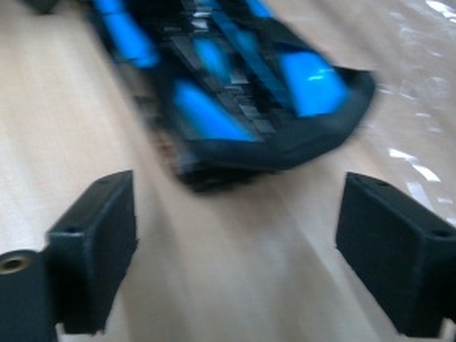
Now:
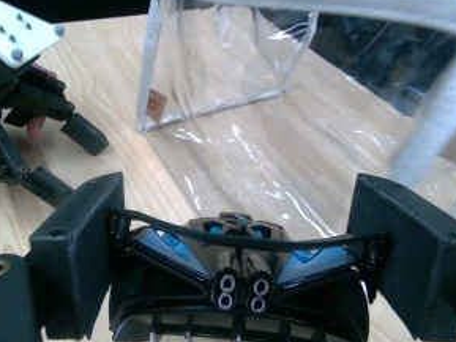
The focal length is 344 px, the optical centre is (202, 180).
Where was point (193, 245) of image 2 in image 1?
moved
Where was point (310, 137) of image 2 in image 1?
out of view
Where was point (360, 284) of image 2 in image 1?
moved
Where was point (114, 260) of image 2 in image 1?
moved
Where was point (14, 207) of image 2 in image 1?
out of view
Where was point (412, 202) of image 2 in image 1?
on the gripper
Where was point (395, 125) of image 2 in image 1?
out of view
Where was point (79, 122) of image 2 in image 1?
out of view
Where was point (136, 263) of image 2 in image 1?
moved
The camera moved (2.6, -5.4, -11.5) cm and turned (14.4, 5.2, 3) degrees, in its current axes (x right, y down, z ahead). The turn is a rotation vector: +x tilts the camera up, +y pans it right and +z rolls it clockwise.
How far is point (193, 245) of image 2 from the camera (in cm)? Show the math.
Match in image 1: it moved, so can't triangulate
Estimated depth ≈ 8.8 cm
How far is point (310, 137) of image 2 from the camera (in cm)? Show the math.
Match in image 1: out of view, so can't triangulate
Estimated depth ≈ 38.7 cm
